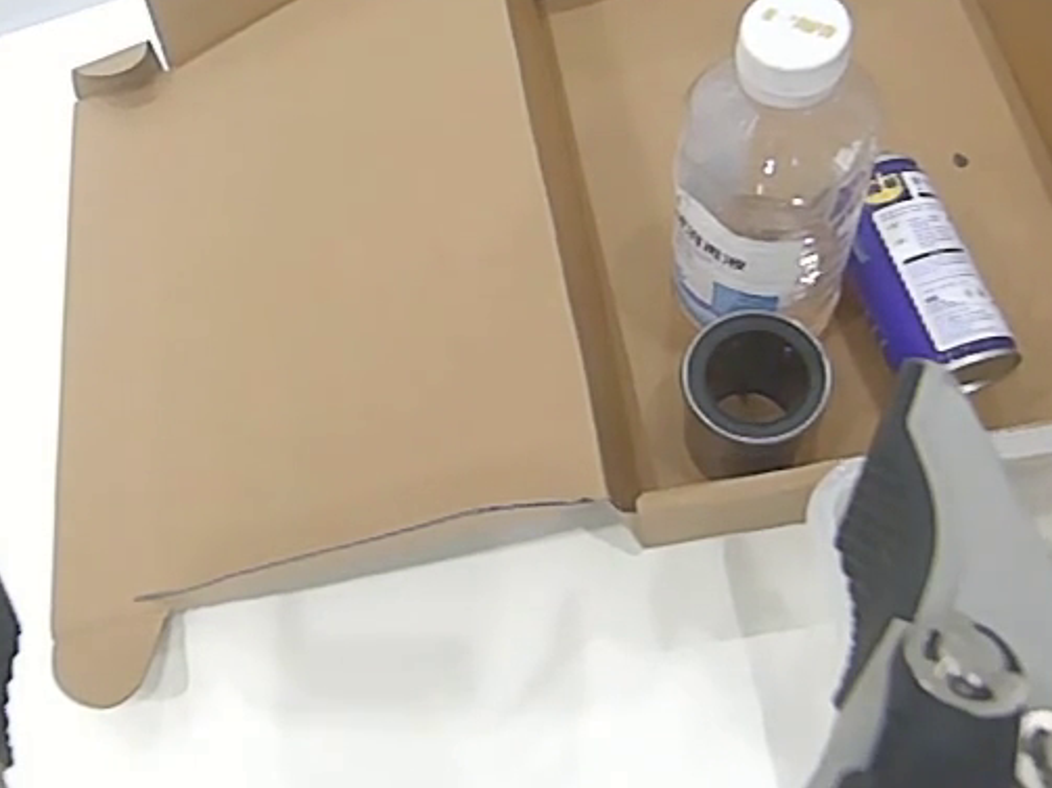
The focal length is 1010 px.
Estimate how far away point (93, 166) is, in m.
0.57
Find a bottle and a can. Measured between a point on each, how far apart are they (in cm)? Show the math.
Bottle: at (776, 143), depth ≈ 29.6 cm
Can: at (917, 281), depth ≈ 37.5 cm
Difference in the image plane ≈ 9.2 cm
Depth difference = 37.5 - 29.6 = 7.9 cm
Straight-line distance = √(difference in the image plane² + depth difference²) = √(9.2² + 7.9²) = 12.1 cm
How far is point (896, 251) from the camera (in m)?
0.38
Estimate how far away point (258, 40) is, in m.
0.54
